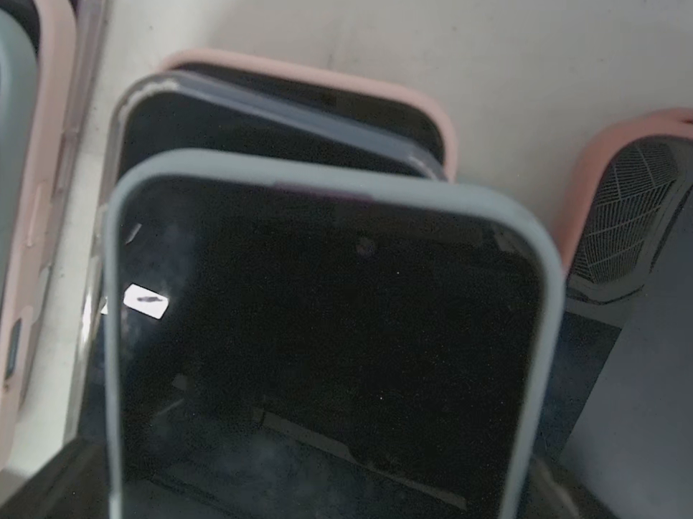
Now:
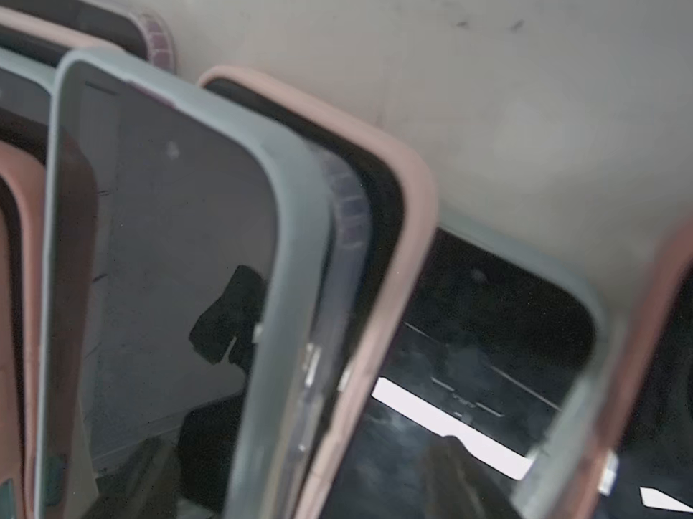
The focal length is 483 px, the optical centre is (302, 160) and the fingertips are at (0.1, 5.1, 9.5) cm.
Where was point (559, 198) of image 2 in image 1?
[490, 129]
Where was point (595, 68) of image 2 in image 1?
[518, 15]
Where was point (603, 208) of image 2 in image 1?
[524, 137]
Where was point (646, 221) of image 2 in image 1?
[556, 145]
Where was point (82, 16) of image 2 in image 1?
out of view
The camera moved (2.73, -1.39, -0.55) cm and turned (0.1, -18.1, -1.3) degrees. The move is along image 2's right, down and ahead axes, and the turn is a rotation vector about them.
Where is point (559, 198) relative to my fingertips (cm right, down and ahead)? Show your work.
Match in image 1: (490, 129)
Lens distortion: small
With the camera's turn undone = (490, 129) rotated by (-0.1, 18.1, 1.3) degrees = (699, 131)
Shift in x = 699 - 559 = 140 px
Pixels from centre = 699 - 302 = 397 px
Depth = (focal length * move right - pixels from centre * move ahead) / shift = (483 * 2.73 - 397 * (-0.55)) / 140 = (1318.59 - (-218.35)) / 140 = 1536.94 / 140 = 11.0 cm
Right of the camera = (x - centre x) * depth / focal length = (559 - 302) * 11.0 / 483 = 5.9 cm
Down from the camera = (y - centre y) * depth / focal length = (198 - 160) * 11.0 / 483 = 0.9 cm
From the fingertips = (right, down, depth) - fingertips = (5.9, 0.9, 11.0) - (0.1, 5.1, 9.5) = (5.8, -4.2, 1.5) cm
Would the fingertips close on that exact spot? no
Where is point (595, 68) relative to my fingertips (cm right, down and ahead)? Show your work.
Match in image 1: (518, 15)
Lens distortion: small
With the camera's turn undone = (518, 15) rotated by (-0.1, 18.1, 1.3) degrees = (744, -10)
Shift in x = 744 - 595 = 149 px
Pixels from centre = 744 - 302 = 442 px
Depth = (focal length * move right - pixels from centre * move ahead) / shift = (483 * 2.73 - 442 * (-0.55)) / 149 = (1318.59 - (-243.1)) / 149 = 1561.69 / 149 = 10.5 cm
Right of the camera = (x - centre x) * depth / focal length = (595 - 302) * 10.5 / 483 = 6.4 cm
Down from the camera = (y - centre y) * depth / focal length = (68 - 160) * 10.5 / 483 = -2.0 cm
From the fingertips = (right, down, depth) - fingertips = (6.4, -2.0, 10.5) - (0.1, 5.1, 9.5) = (6.3, -7.1, 1.0) cm
Would the fingertips close on that exact spot? no
